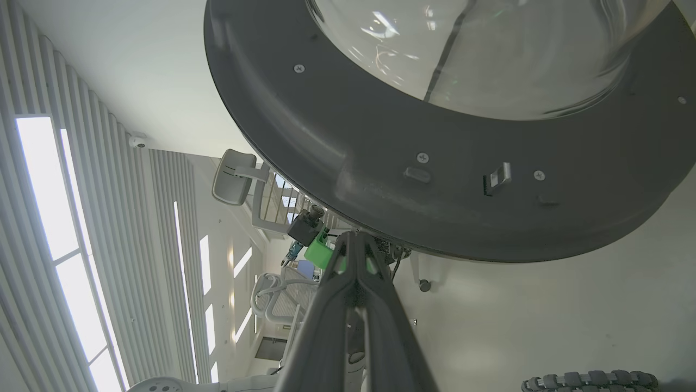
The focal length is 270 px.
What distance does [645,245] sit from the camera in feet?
1.412

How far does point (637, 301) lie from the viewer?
0.429 metres

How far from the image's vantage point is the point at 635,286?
437mm

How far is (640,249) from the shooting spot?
1.434ft
